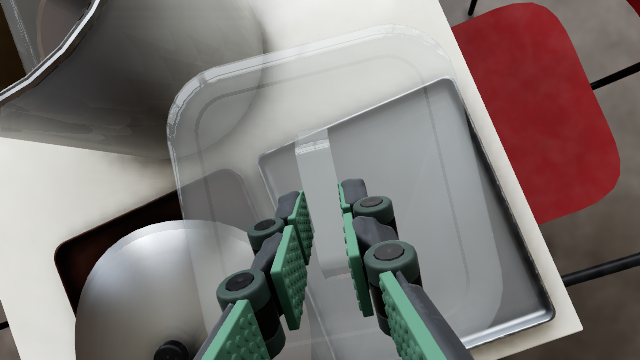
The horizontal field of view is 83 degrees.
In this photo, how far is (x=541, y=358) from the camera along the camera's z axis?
116.5 cm

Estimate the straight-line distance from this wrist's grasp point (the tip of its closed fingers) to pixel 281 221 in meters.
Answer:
0.03

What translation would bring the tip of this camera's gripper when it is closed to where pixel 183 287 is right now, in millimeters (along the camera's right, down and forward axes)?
(-178, 118, 299)

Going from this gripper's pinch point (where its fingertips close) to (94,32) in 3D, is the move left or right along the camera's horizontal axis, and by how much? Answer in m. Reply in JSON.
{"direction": "left", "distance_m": 0.143}

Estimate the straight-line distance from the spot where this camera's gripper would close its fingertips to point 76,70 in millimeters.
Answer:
198

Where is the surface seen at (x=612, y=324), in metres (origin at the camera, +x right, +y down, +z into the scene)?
(0.919, 0.454, 1.144)

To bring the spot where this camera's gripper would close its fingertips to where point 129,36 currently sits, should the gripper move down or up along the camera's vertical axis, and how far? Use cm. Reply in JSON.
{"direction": "up", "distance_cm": 11.9}

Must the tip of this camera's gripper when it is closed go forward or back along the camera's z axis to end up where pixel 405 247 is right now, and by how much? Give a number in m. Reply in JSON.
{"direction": "back", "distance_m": 0.060}

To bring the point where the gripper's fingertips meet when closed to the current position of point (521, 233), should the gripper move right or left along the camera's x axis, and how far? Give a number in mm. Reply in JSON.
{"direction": "right", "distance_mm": 247}

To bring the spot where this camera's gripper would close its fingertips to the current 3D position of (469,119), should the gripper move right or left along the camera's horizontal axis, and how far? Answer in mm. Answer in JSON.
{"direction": "right", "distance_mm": 186}

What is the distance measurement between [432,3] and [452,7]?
856 millimetres

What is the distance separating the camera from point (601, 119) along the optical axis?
733 millimetres

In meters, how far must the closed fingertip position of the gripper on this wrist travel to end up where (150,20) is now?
0.20

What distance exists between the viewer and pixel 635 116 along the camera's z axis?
1.15m

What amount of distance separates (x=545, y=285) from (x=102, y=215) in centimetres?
61.8

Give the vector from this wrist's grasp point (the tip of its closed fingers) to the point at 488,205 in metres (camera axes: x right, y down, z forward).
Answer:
(0.216, 0.013, 0.303)

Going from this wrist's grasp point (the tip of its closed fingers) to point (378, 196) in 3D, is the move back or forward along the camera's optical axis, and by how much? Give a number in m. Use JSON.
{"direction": "back", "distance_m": 0.018}

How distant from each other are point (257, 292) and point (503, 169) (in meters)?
0.45

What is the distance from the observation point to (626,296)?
1141 mm

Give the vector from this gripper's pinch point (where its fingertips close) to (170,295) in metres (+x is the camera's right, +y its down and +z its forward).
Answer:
(-0.195, 0.128, 0.299)
